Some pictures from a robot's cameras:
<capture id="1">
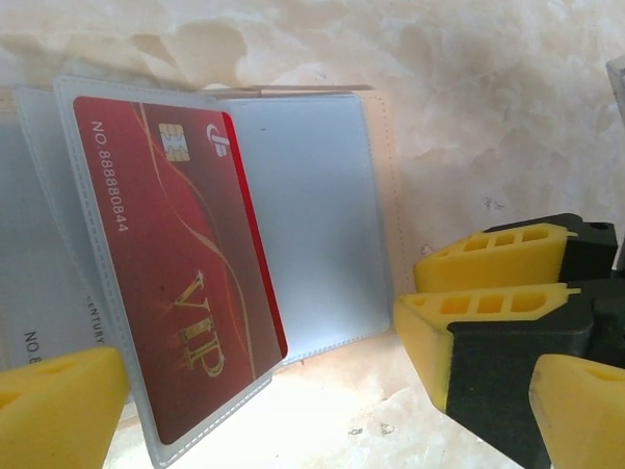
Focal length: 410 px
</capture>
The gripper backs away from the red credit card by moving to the right.
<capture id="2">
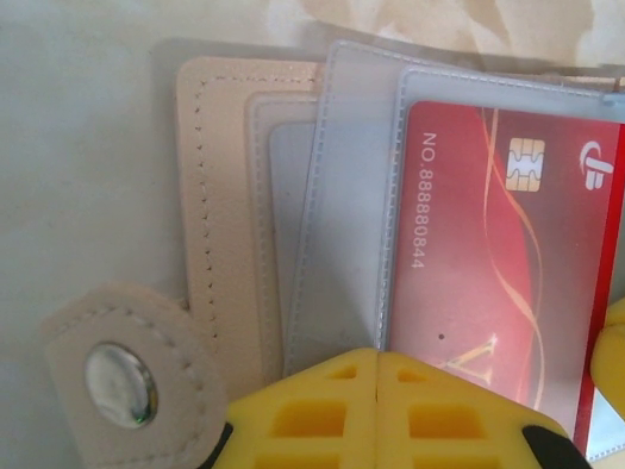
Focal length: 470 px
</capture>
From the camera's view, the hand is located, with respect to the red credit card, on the left.
